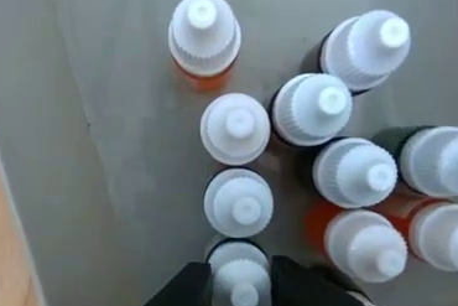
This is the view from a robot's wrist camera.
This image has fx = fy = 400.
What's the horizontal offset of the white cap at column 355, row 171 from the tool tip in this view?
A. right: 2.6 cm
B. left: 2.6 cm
A
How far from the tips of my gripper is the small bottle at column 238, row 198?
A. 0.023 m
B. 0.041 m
A
